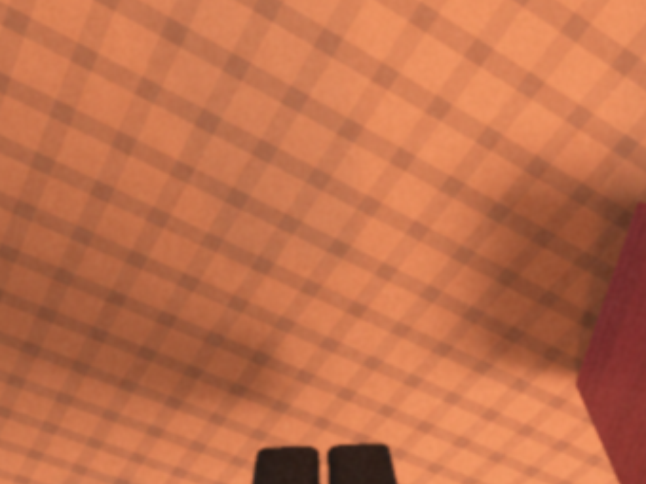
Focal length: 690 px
Input: Find the distance between pixel (12, 2) and the camera.
Output: 81 millimetres
Input: how far apart pixel (586, 363) and pixel (84, 175)
Output: 81 millimetres
Input: So how far away from us is pixel (35, 464) in this picture?
Output: 124 millimetres
Input: Guess how far pixel (496, 266) is from the lens.
Output: 102 millimetres
Input: Pixel (380, 317) from pixel (12, 2), distance?
Output: 65 millimetres
